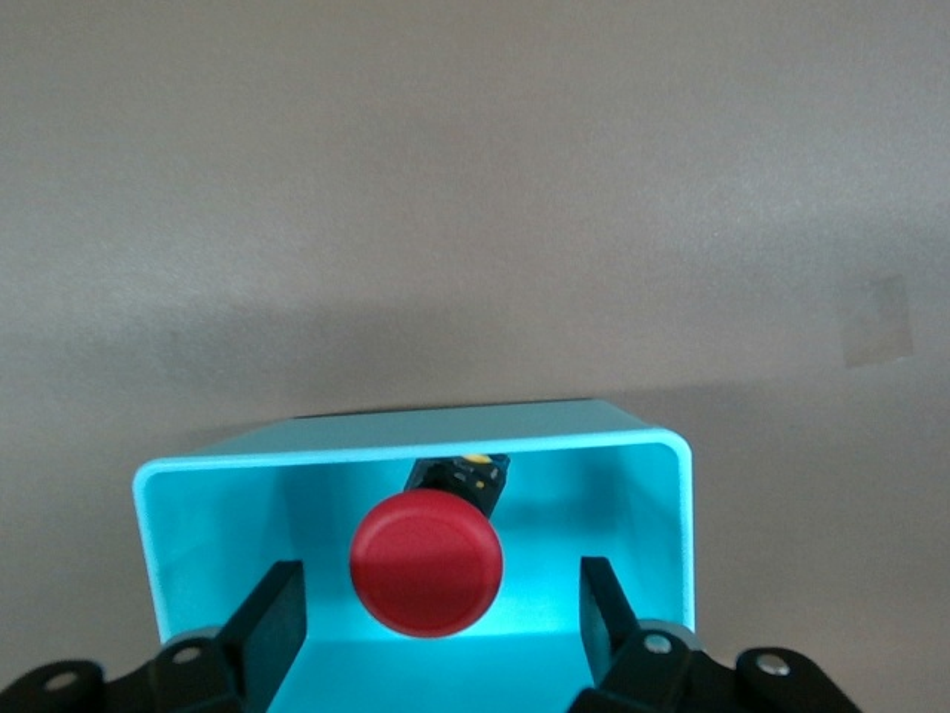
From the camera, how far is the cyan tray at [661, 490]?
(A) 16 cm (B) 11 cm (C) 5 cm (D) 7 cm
(A)
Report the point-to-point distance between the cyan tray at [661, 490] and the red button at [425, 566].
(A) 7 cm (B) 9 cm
(A)
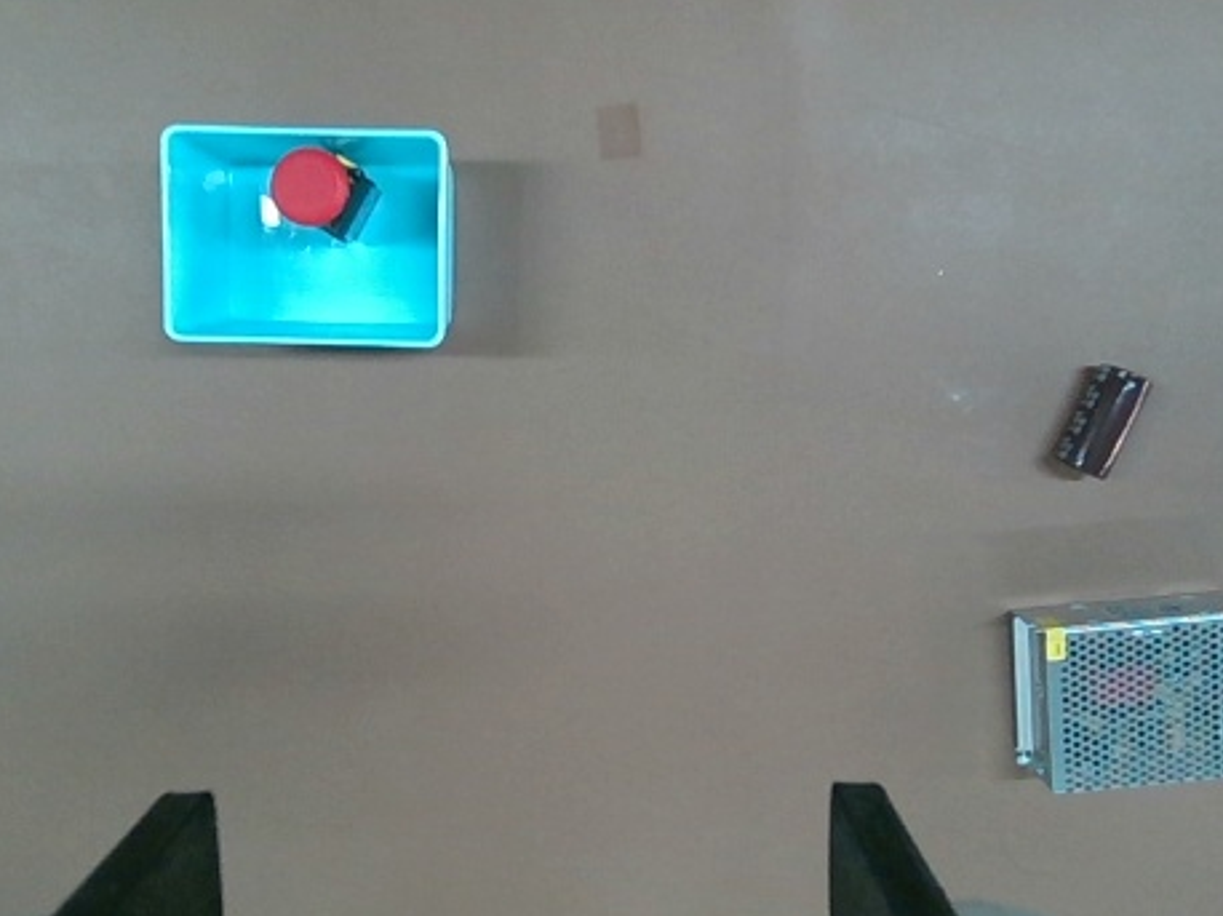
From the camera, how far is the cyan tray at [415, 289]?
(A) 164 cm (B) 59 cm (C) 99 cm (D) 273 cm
(B)
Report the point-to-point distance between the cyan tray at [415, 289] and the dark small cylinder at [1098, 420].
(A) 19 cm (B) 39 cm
(B)
